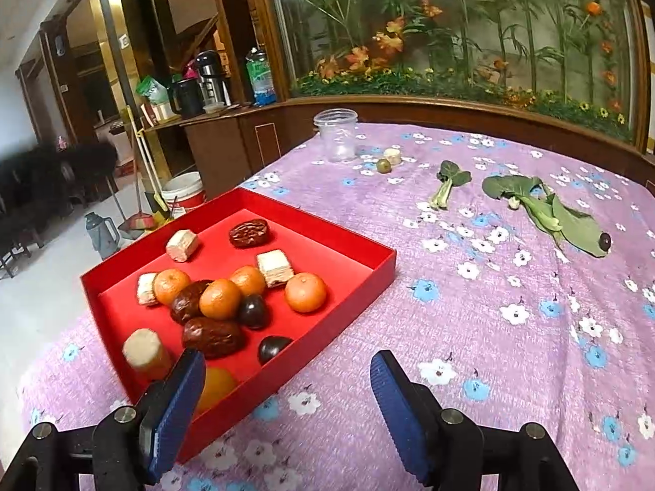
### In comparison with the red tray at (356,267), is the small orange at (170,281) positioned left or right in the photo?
left

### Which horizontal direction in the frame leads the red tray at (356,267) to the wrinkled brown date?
left

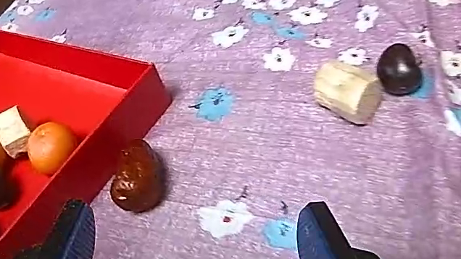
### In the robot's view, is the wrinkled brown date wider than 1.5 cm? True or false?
True

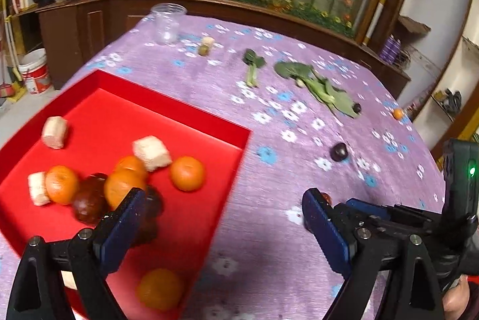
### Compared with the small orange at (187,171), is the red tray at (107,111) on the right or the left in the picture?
left

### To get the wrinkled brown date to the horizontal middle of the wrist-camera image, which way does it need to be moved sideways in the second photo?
right

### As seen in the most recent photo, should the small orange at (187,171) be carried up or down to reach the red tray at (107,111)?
up

